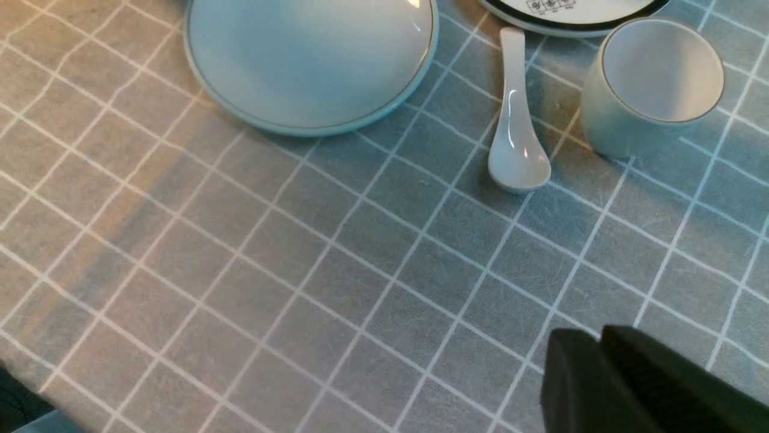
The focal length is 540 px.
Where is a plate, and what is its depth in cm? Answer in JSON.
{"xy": [308, 65], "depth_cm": 39.2}
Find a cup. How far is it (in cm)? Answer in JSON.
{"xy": [652, 89], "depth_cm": 33.5}
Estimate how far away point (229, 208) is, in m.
0.367
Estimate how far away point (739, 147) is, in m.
0.389
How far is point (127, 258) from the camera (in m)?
0.356
